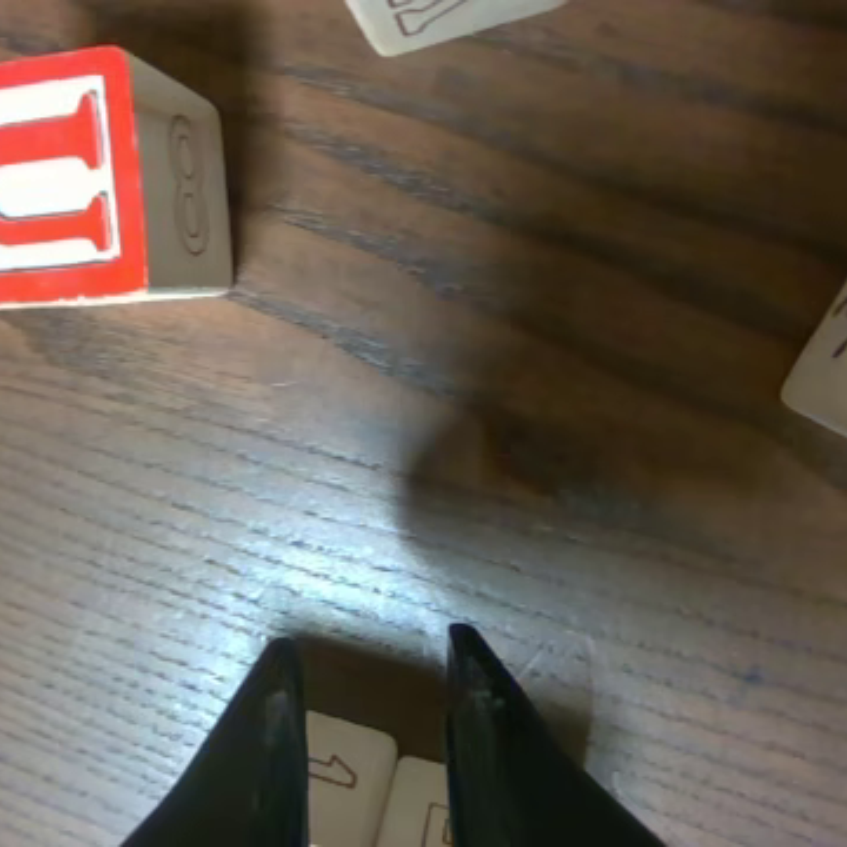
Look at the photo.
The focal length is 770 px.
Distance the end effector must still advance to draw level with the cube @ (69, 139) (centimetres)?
About 2.8 centimetres.

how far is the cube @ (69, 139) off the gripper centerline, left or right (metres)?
That's 0.035 metres to the left.

